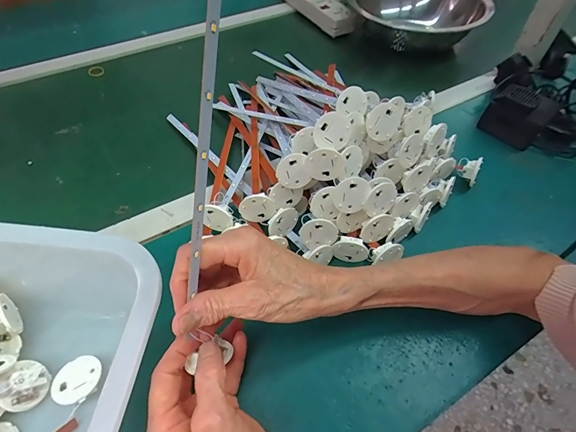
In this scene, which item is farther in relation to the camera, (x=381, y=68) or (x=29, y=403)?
(x=381, y=68)

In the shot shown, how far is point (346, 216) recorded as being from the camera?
0.352 metres

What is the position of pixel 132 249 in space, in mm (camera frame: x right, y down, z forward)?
(-127, 27, 274)

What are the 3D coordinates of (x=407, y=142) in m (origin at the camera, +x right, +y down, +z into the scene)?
(0.128, -0.078, 0.358)

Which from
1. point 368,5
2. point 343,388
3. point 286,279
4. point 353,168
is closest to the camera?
point 286,279

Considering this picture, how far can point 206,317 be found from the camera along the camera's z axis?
0.227 meters

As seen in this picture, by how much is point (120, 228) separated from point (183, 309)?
0.222 meters

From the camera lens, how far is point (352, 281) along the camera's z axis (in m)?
0.247

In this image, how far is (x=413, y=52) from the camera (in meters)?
0.612

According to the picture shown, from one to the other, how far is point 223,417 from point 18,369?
7.68 inches

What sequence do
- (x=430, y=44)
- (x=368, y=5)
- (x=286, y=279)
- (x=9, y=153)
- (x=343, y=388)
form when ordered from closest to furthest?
(x=286, y=279), (x=343, y=388), (x=9, y=153), (x=430, y=44), (x=368, y=5)

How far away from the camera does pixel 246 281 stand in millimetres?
233

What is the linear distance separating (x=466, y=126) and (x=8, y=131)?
0.693 meters

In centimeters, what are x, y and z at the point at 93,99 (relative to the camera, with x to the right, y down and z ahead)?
(-33.1, -19.9, 56.9)

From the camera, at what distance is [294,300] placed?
0.228 meters

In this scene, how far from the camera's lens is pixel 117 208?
0.418 meters

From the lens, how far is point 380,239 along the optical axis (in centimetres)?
36.6

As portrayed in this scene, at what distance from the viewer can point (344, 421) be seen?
0.286 metres

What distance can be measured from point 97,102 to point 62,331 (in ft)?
1.332

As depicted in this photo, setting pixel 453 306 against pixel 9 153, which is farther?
pixel 9 153

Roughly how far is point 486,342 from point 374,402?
12.6cm

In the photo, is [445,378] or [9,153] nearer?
[445,378]

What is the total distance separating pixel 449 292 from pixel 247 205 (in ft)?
0.674
